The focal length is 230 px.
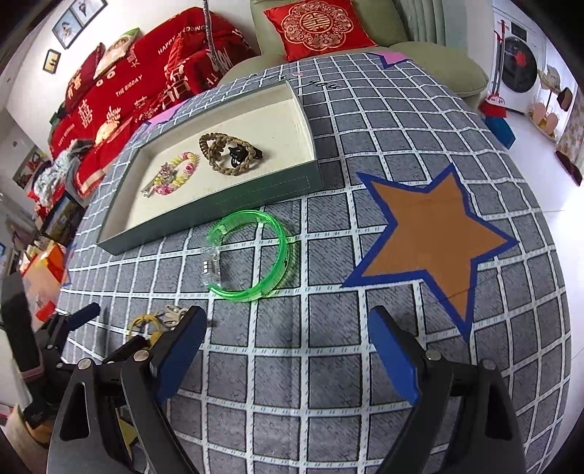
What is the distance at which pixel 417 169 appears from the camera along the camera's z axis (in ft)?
0.57

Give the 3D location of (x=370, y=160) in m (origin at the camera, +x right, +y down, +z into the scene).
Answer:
(0.080, -0.084, 0.191)

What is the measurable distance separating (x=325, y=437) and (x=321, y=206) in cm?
17.5

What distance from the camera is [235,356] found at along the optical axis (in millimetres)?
147

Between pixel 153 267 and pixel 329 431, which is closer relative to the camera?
pixel 329 431

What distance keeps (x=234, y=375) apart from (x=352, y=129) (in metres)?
0.26

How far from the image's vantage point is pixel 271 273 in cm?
15.8

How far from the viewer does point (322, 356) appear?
5.16 inches

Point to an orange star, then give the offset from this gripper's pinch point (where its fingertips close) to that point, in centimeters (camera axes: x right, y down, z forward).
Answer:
(431, 233), offset (10.9, -4.8, 1.6)

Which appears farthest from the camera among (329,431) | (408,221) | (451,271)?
(408,221)

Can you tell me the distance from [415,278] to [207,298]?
16.0 cm

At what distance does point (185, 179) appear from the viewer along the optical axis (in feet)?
0.83

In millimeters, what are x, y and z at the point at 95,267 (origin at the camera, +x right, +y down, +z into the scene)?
(-296, 29, 255)

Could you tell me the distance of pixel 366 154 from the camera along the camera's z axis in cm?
19.5

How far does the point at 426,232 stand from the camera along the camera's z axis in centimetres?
14.6

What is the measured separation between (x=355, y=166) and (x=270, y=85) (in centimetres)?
19.9

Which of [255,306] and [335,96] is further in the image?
[335,96]

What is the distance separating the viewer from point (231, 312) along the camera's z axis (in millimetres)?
163
